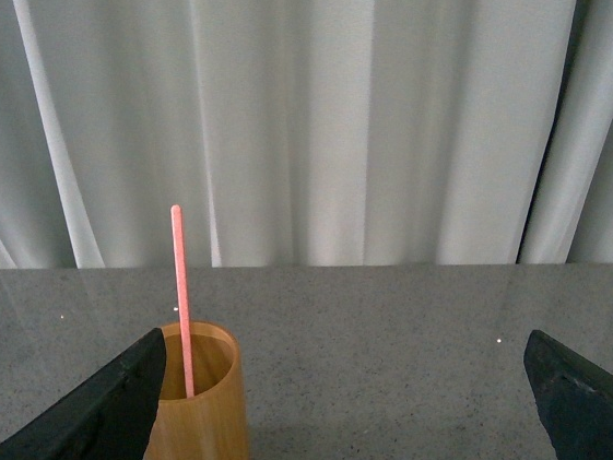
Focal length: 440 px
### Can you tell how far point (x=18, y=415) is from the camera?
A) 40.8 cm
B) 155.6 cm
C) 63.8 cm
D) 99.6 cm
A

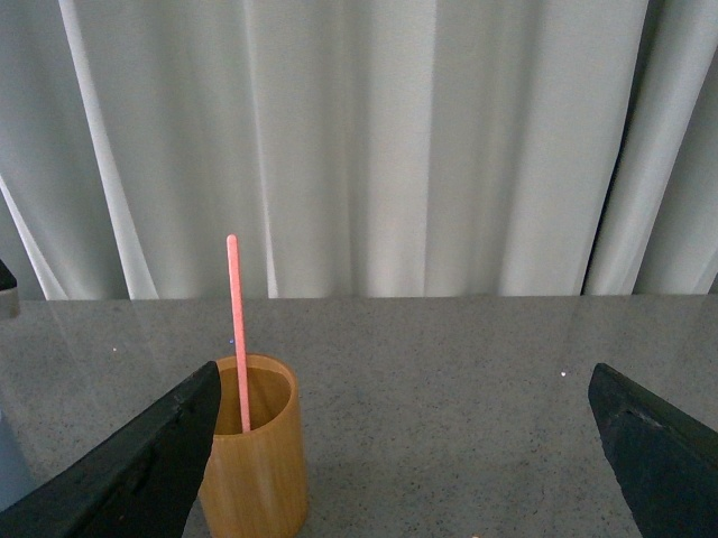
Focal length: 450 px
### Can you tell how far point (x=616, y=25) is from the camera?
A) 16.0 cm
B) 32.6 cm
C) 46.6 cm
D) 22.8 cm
C

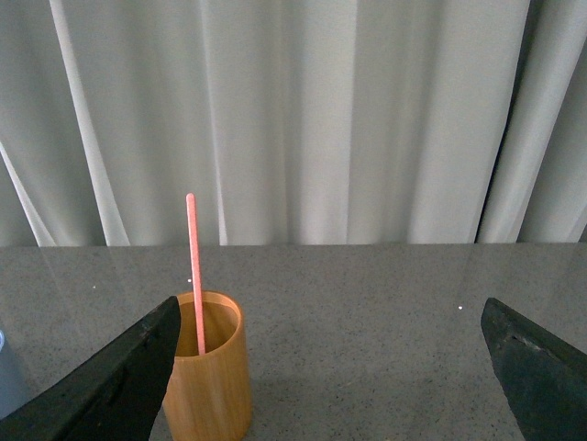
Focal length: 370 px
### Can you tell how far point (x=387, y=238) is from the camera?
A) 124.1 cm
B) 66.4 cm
B

